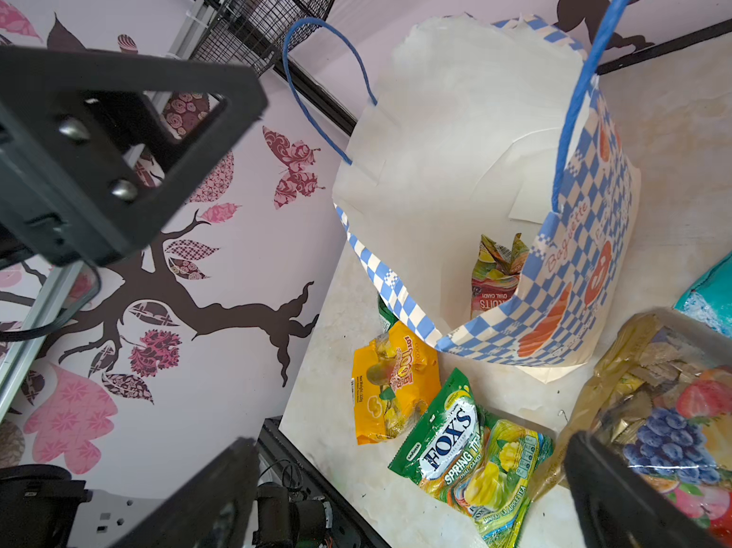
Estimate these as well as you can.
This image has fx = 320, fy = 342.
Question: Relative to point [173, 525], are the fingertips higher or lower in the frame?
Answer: Higher

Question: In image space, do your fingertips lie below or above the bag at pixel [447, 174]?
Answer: Below

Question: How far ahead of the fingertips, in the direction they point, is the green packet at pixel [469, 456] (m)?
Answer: 0.190 metres

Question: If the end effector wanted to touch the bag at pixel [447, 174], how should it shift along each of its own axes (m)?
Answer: Right 0.046 metres, then up 0.001 metres, then forward 0.410 metres

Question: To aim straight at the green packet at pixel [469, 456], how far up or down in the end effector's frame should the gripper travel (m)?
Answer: Down 0.269 metres

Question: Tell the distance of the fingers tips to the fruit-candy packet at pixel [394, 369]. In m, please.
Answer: 0.389 metres

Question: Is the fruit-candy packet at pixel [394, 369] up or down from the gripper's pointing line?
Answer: Down

